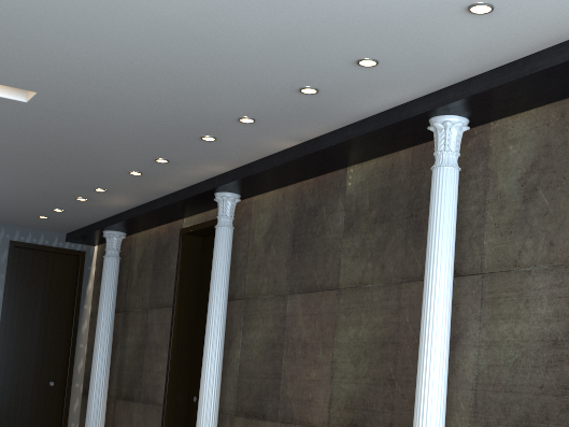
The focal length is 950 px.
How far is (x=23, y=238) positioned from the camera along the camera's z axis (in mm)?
11630

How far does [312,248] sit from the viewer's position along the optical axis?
24.2ft

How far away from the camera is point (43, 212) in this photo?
413 inches

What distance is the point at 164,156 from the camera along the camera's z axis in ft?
24.8

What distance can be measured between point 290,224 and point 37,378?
17.5 ft

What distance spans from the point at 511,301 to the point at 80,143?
3590 millimetres

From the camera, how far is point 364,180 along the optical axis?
690 centimetres

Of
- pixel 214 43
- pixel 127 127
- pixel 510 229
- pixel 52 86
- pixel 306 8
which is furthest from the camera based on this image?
pixel 127 127

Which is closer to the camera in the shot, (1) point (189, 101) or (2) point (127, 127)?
(1) point (189, 101)

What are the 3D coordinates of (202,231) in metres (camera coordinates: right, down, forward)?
(-0.81, 0.18, 9.43)

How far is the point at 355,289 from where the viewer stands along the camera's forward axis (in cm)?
675

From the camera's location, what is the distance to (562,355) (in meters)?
5.00

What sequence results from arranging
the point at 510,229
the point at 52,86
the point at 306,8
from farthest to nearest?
the point at 52,86
the point at 510,229
the point at 306,8

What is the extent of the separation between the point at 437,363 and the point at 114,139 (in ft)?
10.1

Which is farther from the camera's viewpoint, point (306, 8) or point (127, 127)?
point (127, 127)

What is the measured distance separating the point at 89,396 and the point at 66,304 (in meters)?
1.79

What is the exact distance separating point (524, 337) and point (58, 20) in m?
2.98

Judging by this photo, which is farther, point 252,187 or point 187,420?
point 187,420

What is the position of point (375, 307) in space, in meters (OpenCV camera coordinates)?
(0.61, 0.63, 6.50)

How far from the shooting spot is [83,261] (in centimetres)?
1196

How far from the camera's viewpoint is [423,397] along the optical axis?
542cm

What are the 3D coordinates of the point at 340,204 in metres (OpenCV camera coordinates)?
(0.41, -0.06, 7.12)

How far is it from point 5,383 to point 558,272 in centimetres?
809
